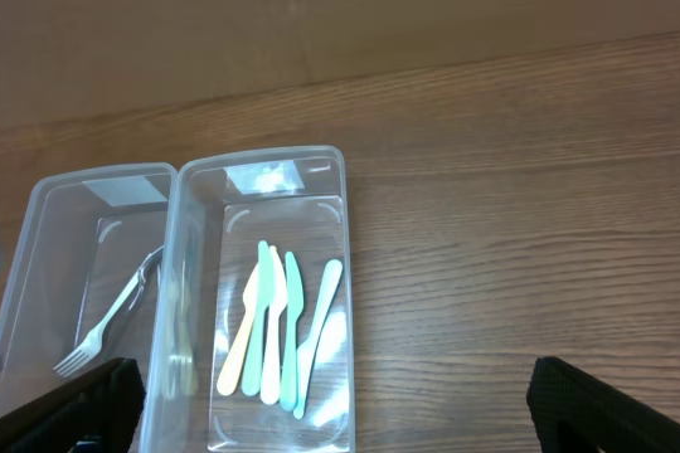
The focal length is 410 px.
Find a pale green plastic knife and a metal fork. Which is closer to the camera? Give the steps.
Pale green plastic knife: pixel (253, 363), depth ≈ 45.3 cm
Metal fork: pixel (88, 347), depth ≈ 49.9 cm
Compare the depths: 45.3 < 49.9
Closer to the camera: pale green plastic knife
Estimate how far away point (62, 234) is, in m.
0.506
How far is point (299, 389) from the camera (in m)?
0.434
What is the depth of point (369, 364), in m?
0.440
